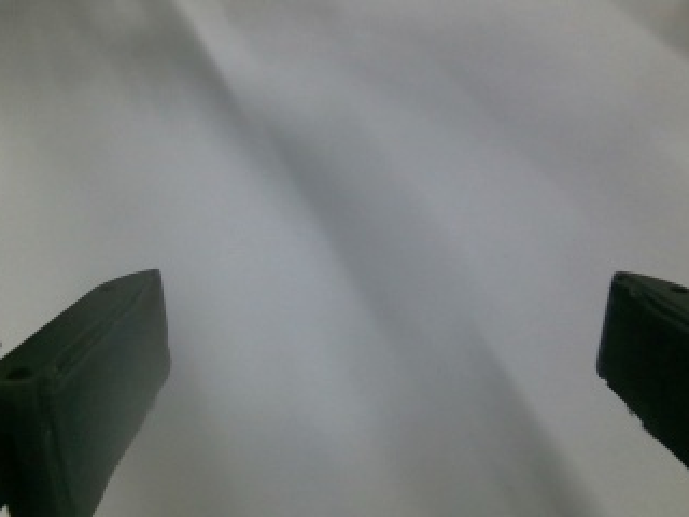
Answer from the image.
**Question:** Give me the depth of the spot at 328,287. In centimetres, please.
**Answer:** 16.2

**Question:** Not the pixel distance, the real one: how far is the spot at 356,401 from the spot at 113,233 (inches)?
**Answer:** 4.6

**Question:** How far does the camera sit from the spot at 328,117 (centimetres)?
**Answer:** 19.8

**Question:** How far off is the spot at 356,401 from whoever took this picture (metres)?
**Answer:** 0.143

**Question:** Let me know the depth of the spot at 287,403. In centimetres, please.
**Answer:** 14.6

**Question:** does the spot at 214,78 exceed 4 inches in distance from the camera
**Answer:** yes

